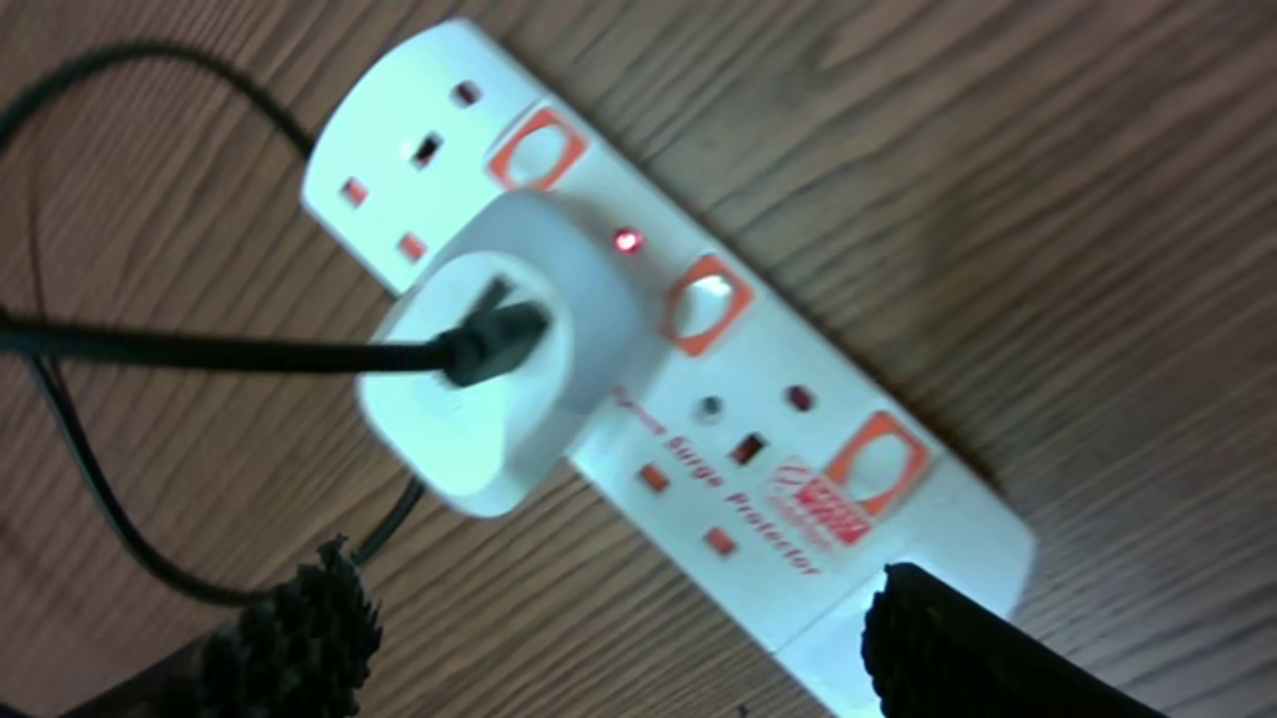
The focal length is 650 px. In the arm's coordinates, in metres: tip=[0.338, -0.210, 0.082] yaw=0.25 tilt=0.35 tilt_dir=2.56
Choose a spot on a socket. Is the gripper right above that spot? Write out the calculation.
Socket: at (801, 431)
Going straight down, the gripper lands at: (697, 459)
Error right in the picture ≈ 0.024 m
Error up in the picture ≈ 0.008 m
Picture right, in the arm's axes = (cos(yaw), sin(yaw)) = (cos(0.25), sin(0.25)) = (0.969, 0.247)
Picture up, in the arm's axes = (-sin(yaw), cos(yaw)) = (-0.247, 0.969)
Move = error right × picture right + error up × picture up = 0.024 × (0.969, 0.247) + 0.008 × (-0.247, 0.969) = (0.021, 0.014) m
Target = tip + move = (0.338, -0.210) + (0.021, 0.014) = (0.359, -0.196) m
Length of the move = √(0.021² + 0.014²) = 0.025 m
Lined up (within 0.02 m)? 0.025 ≥ 0.02, so no
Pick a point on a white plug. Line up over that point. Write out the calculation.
White plug: at (473, 439)
Going straight down, the gripper lands at: (697, 459)
Error right in the picture ≈ -0.040 m
Error up in the picture ≈ 0.011 m
Picture right, in the arm's axes = (cos(yaw), sin(yaw)) = (cos(0.25), sin(0.25)) = (0.969, 0.247)
Picture up, in the arm's axes = (-sin(yaw), cos(yaw)) = (-0.247, 0.969)
Move = error right × picture right + error up × picture up = -0.040 × (0.969, 0.247) + 0.011 × (-0.247, 0.969) = (-0.041, 0.001) m
Target = tip + move = (0.338, -0.210) + (-0.041, 0.001) = (0.297, -0.209) m
Length of the move = √((-0.041)² + 0.001²) = 0.041 m
Lined up before moving (within 0.02 m)? 0.041 ≥ 0.02, so no
